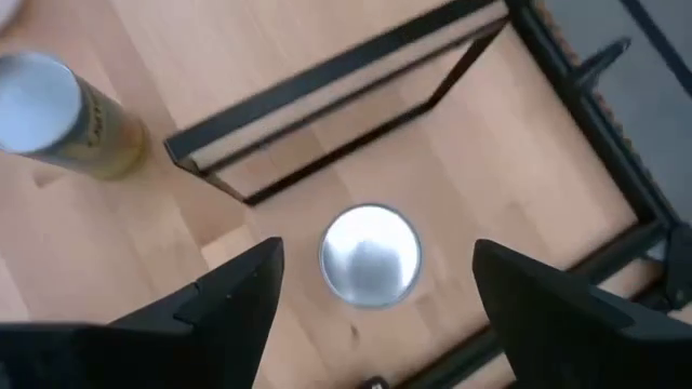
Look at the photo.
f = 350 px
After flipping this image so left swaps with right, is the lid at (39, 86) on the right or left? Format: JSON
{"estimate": "right"}
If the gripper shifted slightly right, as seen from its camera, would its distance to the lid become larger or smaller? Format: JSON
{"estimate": "larger"}
